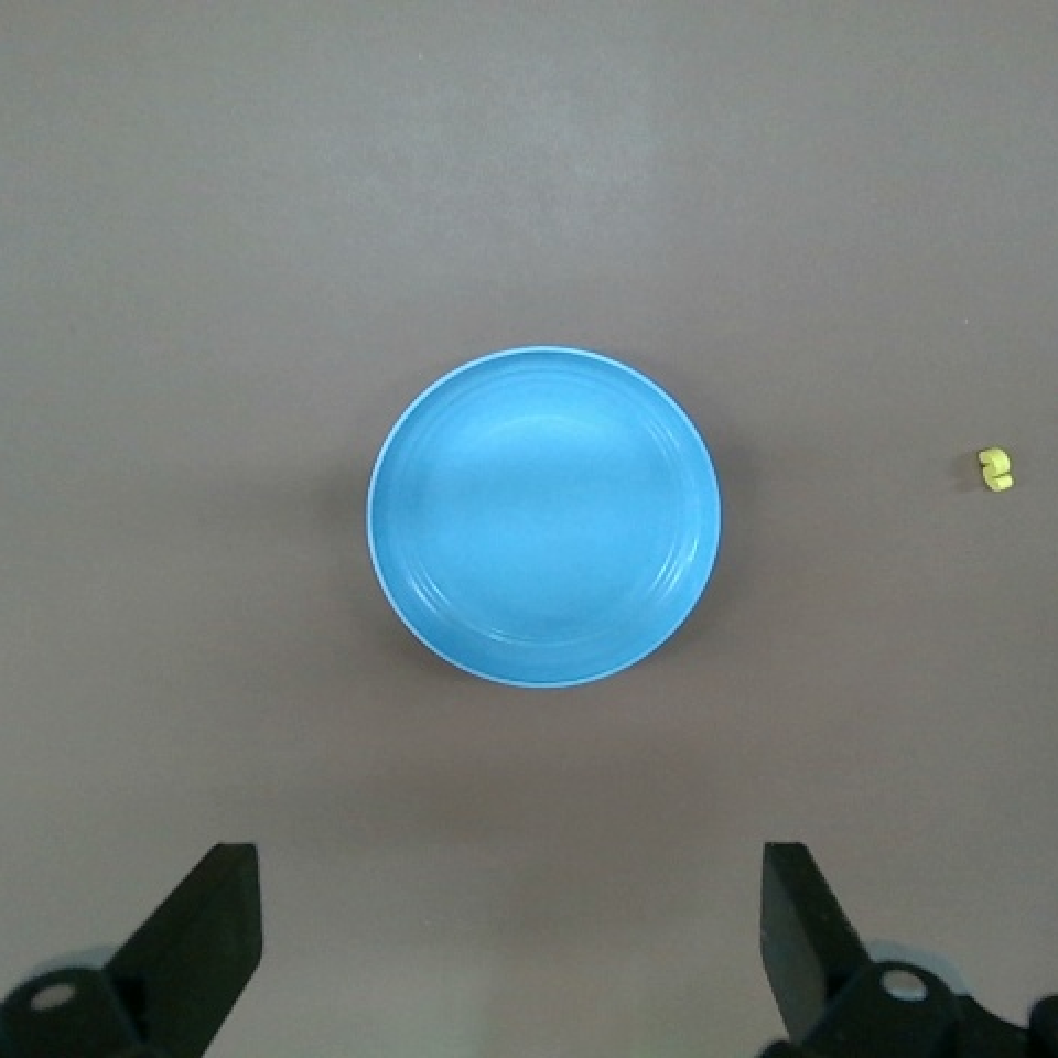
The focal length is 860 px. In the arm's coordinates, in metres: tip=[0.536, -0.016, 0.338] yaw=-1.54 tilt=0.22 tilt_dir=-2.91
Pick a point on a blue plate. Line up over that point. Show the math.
Blue plate: at (547, 505)
Going straight down, the gripper lands at: (521, 471)
Error right in the image ~ 0.014 m
Error up in the image ~ -0.020 m
Image right, in the arm's axes = (cos(yaw), sin(yaw)) = (cos(-1.54), sin(-1.54)) = (0.031, -1.000)
Image up, in the arm's axes = (-sin(yaw), cos(yaw)) = (1.000, 0.031)
Move = error right * image right + error up * image up = 0.014 * (0.031, -1.000) + (-0.020) * (1.000, 0.031) = (-0.020, -0.015) m
Target = tip + move = (0.536, -0.016) + (-0.020, -0.015) = (0.516, -0.031) m
Length of the move = sqrt((-0.020)**2 + (-0.015)**2) = 0.025 m
Lined up to begin with (within 0.02 m)? 0.025 >= 0.02, so no
